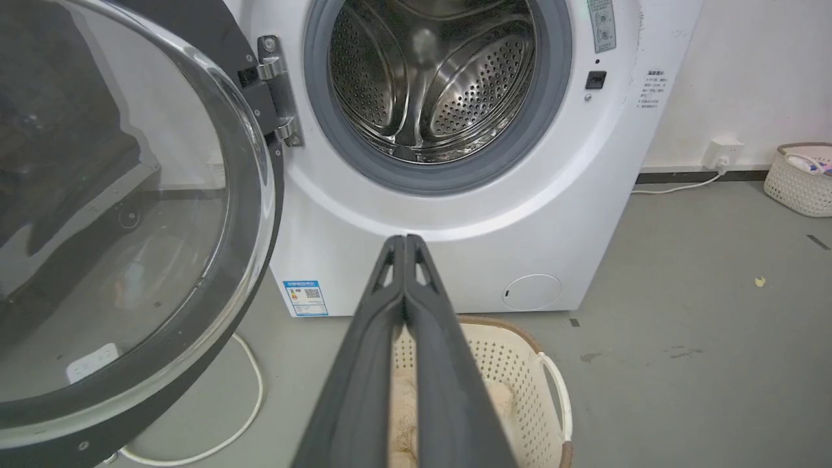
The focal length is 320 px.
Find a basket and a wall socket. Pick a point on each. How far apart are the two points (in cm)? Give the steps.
Basket: pixel (512, 361), depth ≈ 50.7 cm
Wall socket: pixel (723, 148), depth ≈ 96.0 cm
Gap across the image ≈ 95.3 cm
Depth gap = 96.0 − 50.7 = 45.3 cm
Total distance = √(gap across the image² + depth gap²) = √(95.3² + 45.3²) = 105.5 cm
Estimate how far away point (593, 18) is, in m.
0.358
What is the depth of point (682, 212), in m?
0.943
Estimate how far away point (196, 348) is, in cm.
26.2
